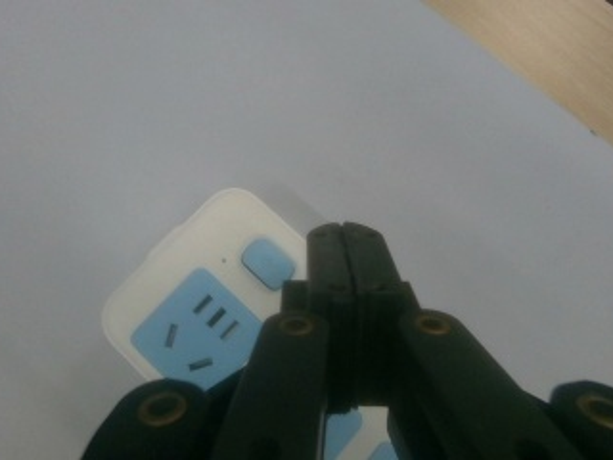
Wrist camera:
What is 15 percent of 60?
9
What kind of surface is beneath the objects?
They are on a plain, pale grey surface.
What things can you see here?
A power strip, a dark gripper, a pale grey surface and a wood-coloured corner
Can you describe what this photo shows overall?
A dark gripper with its jaws together reaches in from the bottom of the photo, partly covering a white power strip with blue socket panels and a blue button. The strip lies on a plain pale grey surface. A bit of light wood-coloured material shows in the top right corner.
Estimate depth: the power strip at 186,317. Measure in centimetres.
Looking through the camera, the power strip at 186,317 is about 14.1 cm away.
